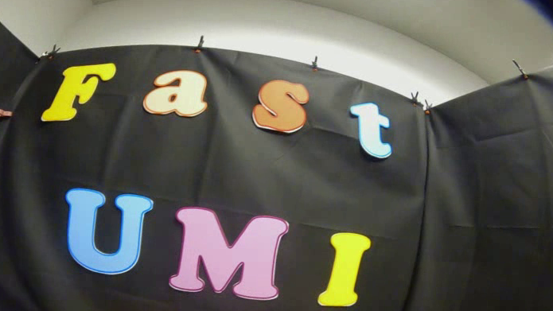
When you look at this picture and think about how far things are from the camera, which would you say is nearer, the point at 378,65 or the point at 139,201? The point at 139,201
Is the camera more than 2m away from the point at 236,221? Nope
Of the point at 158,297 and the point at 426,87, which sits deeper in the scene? The point at 426,87
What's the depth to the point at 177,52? 1.037m
